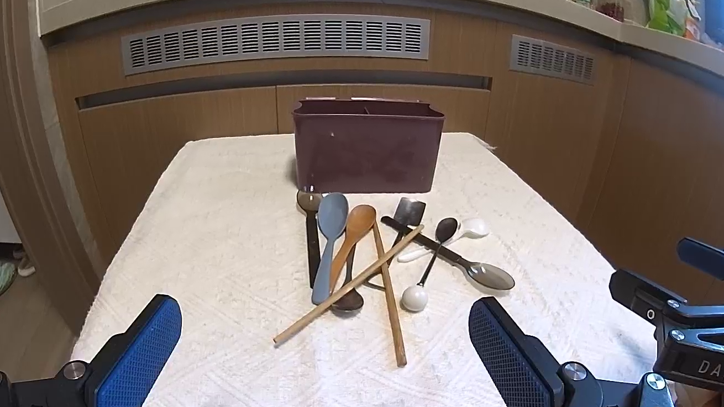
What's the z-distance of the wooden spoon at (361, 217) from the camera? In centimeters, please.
37.4 centimeters.
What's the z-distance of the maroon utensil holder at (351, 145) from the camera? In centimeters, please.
40.6 centimeters.
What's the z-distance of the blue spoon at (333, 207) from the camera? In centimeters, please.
38.1 centimeters.
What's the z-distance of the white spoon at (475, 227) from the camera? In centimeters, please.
35.5 centimeters.
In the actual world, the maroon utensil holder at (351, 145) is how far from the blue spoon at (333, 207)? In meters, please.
0.082 meters.
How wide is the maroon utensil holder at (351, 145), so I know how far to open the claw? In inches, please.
7.1 inches.
